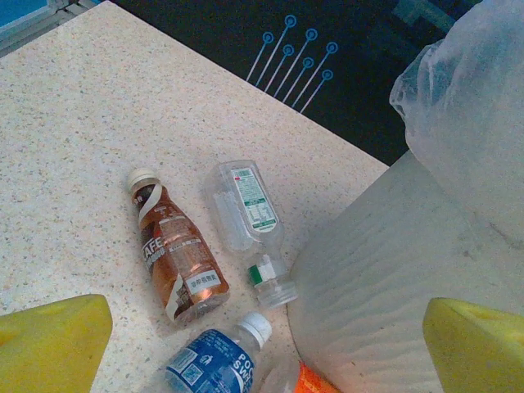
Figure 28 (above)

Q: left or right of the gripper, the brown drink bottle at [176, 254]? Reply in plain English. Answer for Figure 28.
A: Pretty sure it's left.
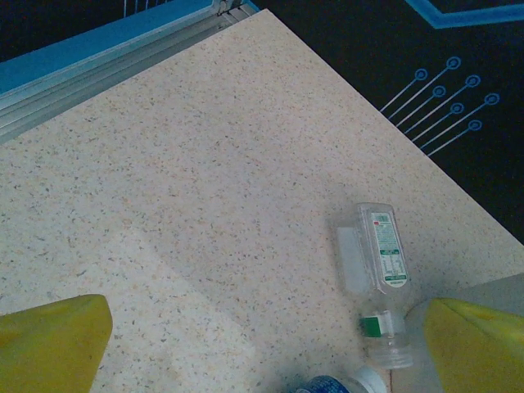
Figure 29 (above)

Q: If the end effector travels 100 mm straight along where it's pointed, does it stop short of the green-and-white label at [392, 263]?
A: yes
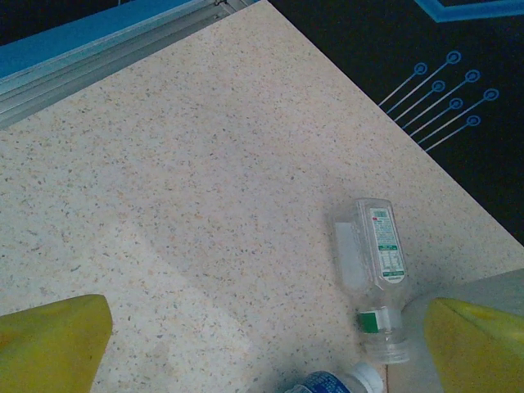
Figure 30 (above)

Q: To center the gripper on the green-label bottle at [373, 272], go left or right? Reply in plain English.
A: Going by the photo, right.
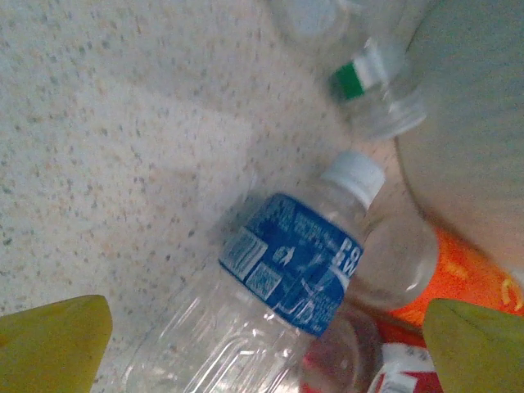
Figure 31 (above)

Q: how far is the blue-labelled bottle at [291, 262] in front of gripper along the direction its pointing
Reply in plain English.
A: Roughly 43 mm ahead of the tips.
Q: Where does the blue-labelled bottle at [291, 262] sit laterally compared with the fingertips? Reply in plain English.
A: It's 11 mm right.
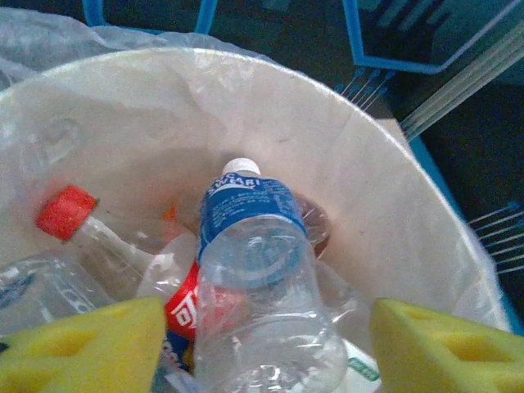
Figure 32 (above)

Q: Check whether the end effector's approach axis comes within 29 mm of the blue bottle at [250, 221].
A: yes
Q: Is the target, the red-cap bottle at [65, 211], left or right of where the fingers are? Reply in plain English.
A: I'm going with left.
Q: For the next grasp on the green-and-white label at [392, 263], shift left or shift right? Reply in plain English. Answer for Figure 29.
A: Right for the green-and-white label at [392, 263].
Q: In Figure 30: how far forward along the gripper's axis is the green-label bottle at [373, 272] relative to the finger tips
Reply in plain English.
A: Something like 176 mm.
